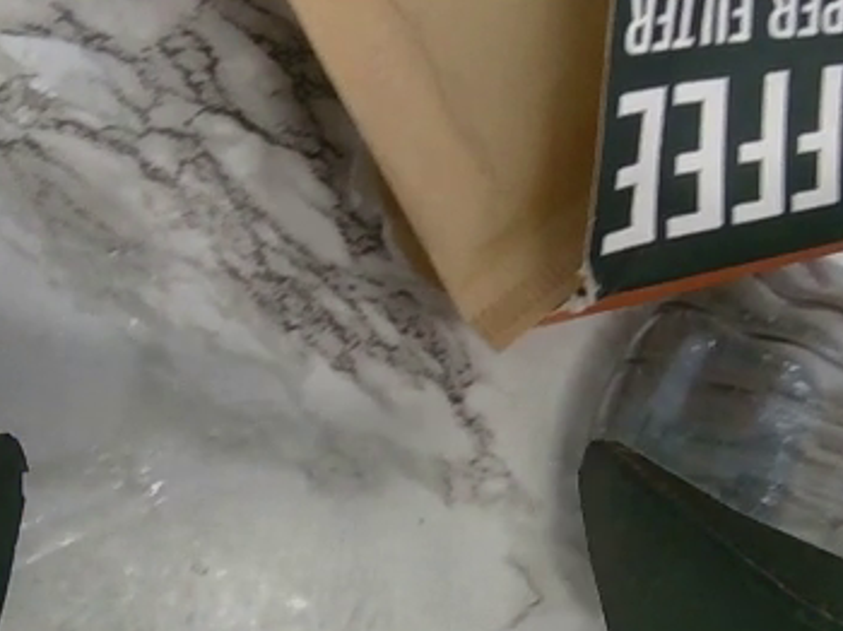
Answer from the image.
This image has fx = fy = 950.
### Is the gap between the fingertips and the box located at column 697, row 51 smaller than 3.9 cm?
Nope

